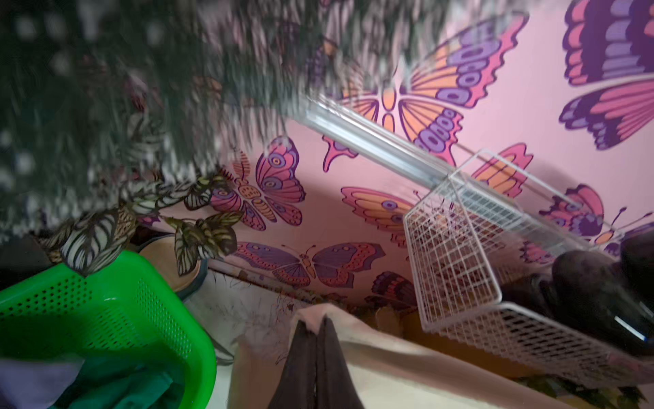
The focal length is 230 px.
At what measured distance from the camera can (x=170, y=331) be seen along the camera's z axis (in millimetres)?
354

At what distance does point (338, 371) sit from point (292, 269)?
477 millimetres

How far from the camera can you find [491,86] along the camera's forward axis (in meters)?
0.26

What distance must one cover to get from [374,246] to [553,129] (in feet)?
0.97

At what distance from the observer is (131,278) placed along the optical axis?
14.22 inches

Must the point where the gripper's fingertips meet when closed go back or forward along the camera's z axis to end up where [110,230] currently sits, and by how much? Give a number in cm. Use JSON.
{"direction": "forward", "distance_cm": 13.4}

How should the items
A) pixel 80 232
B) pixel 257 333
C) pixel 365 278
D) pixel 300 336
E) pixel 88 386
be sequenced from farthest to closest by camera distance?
pixel 365 278 > pixel 257 333 > pixel 88 386 > pixel 80 232 > pixel 300 336

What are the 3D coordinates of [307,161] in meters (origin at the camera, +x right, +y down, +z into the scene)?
(-0.014, -0.054, 0.340)

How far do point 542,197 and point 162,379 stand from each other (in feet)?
1.94

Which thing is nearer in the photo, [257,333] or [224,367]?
[224,367]

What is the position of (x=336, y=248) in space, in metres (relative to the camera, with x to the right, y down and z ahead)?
(0.040, 0.091, 0.465)

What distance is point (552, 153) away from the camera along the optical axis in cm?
29.9

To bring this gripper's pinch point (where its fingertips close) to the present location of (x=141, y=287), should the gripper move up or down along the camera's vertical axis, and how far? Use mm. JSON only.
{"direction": "down", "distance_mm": 78}

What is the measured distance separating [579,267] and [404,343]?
26.7 centimetres

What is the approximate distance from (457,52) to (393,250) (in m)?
0.32

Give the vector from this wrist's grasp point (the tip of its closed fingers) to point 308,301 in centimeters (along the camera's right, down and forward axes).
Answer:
(-2.1, 17.5, 45.4)

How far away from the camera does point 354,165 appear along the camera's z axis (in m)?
0.34

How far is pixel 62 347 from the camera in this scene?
0.32 metres

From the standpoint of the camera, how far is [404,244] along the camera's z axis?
1.441 feet

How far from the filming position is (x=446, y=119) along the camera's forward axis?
283mm

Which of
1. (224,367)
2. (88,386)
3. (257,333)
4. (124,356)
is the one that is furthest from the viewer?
(257,333)

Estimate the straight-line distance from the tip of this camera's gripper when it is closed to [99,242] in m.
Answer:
0.25

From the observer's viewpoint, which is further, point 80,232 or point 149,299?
point 149,299

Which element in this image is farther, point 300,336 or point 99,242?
point 99,242

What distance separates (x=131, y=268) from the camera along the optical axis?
13.77 inches

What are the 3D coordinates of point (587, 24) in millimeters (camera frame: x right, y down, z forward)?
(254, -154, 215)

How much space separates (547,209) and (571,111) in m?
0.16
